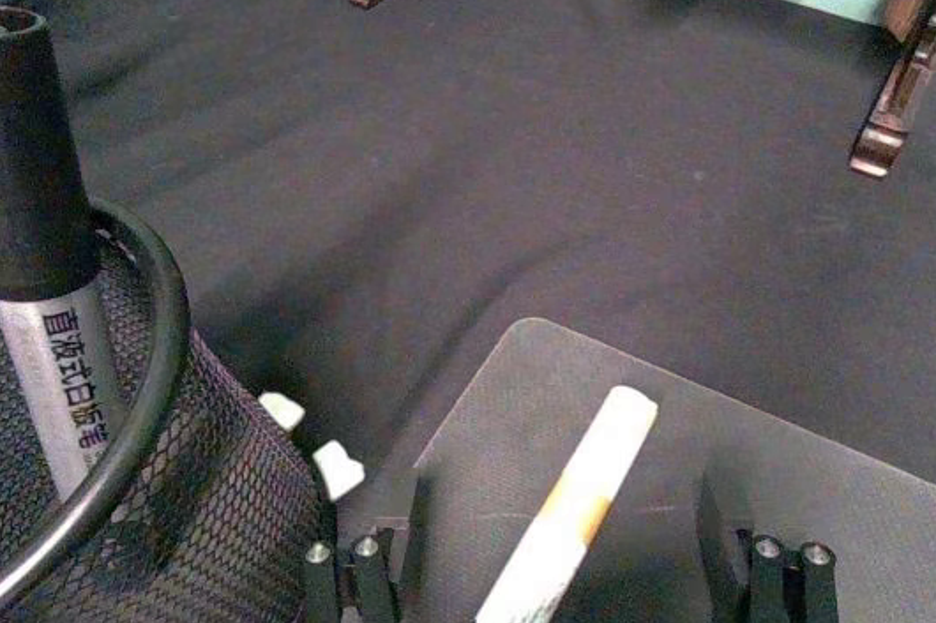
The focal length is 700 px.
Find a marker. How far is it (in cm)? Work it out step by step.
Location: (590, 479)
Edge pixels: (538, 510), (592, 540)
Apparent span = sqrt((592 - 538)^2 + (540 - 510)^2) = 62 px
Real span: about 1.6 cm
Distance from the camera = focal length * real span / apparent span = 700 * 1.6 / 62 = 18.1 cm
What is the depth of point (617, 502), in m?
0.19
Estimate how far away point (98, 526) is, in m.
0.09
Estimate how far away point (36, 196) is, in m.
0.11
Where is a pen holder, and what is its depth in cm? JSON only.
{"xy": [143, 378], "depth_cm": 10.6}
